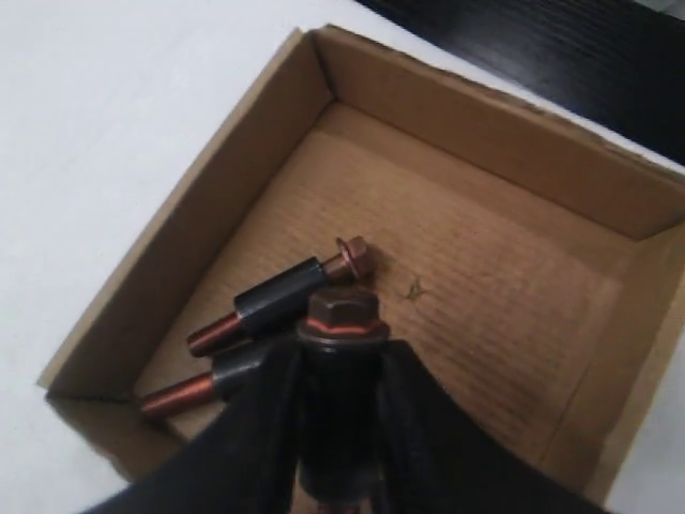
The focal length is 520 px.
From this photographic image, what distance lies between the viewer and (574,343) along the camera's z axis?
18.1cm

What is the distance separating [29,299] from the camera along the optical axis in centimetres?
22.0

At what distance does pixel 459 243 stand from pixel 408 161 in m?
0.04

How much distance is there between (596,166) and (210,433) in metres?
0.15

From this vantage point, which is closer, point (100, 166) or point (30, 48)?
point (100, 166)

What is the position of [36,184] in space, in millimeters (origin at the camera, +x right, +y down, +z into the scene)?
(-137, -22, 238)

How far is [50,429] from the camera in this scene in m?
0.20

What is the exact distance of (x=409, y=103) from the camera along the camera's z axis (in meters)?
0.20

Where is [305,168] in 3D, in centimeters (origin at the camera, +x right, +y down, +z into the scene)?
(-1.5, -2.7, 21.9)

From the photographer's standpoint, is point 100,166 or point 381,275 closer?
point 381,275

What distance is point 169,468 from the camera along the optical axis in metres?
0.07

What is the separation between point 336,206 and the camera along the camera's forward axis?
0.21 meters

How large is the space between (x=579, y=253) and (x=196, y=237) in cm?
14.0

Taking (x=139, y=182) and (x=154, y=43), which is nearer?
(x=139, y=182)

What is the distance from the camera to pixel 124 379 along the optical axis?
0.19 m

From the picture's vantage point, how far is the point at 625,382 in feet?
0.47

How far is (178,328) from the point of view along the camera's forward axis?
20.4cm

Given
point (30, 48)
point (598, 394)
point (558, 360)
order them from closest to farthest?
point (598, 394), point (558, 360), point (30, 48)

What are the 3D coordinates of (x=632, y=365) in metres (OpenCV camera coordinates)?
(0.080, 0.036, 0.146)

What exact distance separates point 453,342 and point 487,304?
19 mm

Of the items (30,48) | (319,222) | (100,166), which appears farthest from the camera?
(30,48)

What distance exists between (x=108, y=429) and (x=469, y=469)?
14.0 centimetres

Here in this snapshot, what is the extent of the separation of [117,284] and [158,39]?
0.14 metres
